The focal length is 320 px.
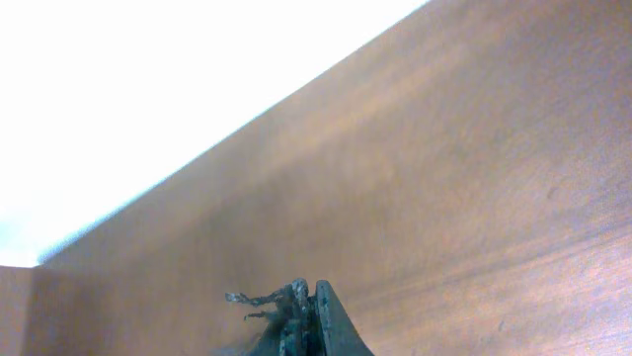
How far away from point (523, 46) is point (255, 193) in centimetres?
45.0

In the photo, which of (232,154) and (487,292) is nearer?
(487,292)

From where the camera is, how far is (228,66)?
523 millimetres

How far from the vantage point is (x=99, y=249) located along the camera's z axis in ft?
2.460

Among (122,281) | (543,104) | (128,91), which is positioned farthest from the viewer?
(122,281)

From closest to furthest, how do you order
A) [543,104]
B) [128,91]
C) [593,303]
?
1. [593,303]
2. [543,104]
3. [128,91]

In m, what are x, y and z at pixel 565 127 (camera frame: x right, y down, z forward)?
(0.287, -0.057, 0.361)

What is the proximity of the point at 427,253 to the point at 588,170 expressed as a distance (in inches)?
7.52

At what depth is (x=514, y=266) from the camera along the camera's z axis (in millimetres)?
343

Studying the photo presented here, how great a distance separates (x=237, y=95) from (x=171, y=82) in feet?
0.365

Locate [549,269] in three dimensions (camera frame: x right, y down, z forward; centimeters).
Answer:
(24.4, 9.5, 32.7)

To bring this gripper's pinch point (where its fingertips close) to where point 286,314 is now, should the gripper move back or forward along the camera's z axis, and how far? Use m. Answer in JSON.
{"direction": "back", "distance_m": 0.025}

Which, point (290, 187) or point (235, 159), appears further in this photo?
point (235, 159)

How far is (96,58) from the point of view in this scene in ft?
1.498

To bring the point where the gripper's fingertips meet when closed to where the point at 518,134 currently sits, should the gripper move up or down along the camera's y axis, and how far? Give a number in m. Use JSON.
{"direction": "up", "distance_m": 0.085}

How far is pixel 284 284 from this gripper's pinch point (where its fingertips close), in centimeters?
40.1

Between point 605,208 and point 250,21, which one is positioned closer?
point 605,208

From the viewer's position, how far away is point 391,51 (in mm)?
517

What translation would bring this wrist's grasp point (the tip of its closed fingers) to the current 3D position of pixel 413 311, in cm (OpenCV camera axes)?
(11.9, 12.5, 28.3)

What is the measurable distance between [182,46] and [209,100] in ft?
0.373

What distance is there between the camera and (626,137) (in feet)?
1.088

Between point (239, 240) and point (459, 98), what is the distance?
1.329 feet

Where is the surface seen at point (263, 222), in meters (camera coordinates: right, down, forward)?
(-0.083, 0.074, 0.533)

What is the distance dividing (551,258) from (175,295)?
570mm

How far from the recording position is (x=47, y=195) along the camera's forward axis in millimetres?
675

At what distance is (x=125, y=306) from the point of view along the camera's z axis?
2.084 ft

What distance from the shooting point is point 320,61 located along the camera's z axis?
1.844 feet
